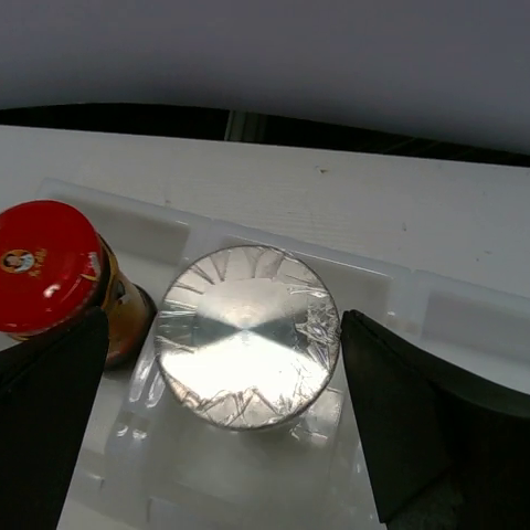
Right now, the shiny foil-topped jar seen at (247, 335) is 1.0 centimetres from the gripper tips.
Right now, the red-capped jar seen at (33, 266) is 10.0 centimetres from the gripper tips.
